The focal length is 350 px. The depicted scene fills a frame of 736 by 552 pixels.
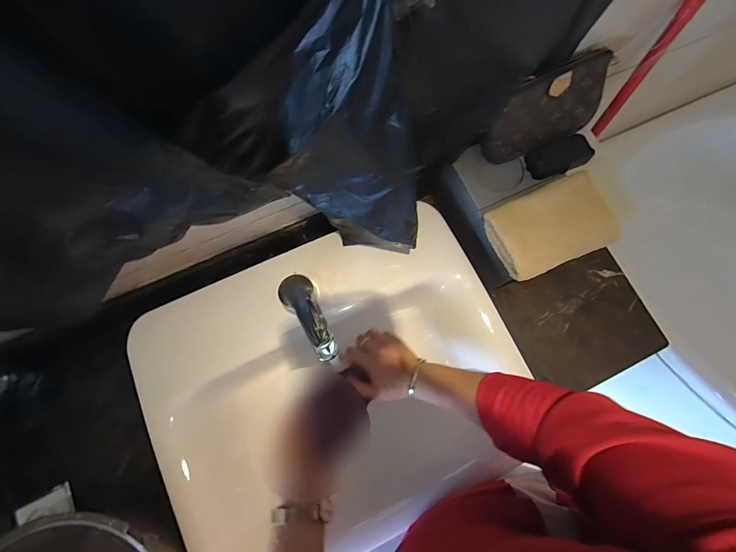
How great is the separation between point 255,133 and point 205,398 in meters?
0.420

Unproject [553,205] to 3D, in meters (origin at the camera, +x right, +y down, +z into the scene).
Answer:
(0.281, -0.107, 0.528)

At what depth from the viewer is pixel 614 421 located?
0.980ft

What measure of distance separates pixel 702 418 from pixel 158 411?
4.377 ft

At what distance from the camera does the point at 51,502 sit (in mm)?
535

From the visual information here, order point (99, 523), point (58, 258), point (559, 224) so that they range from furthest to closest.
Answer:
point (559, 224), point (99, 523), point (58, 258)

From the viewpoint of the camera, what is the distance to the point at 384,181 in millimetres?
400

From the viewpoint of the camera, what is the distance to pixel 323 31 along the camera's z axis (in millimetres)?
251

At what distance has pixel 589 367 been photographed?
0.652 m

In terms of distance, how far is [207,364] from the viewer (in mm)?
562

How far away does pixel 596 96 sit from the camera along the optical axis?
564 mm

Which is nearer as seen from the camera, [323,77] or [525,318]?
[323,77]

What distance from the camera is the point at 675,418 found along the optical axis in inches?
39.61

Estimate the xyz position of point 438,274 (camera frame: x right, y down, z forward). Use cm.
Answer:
(12.0, -0.3, 59.2)

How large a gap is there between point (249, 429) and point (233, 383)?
3.02 inches

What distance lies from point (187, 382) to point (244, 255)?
0.218 meters

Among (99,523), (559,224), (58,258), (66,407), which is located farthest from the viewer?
(66,407)

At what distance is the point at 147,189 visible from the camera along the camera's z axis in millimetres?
317

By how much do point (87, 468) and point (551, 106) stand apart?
0.946m

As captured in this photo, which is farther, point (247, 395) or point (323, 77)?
point (247, 395)

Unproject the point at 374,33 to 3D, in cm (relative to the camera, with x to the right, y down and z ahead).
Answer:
(0.5, -17.4, 25.0)

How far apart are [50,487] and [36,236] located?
507mm
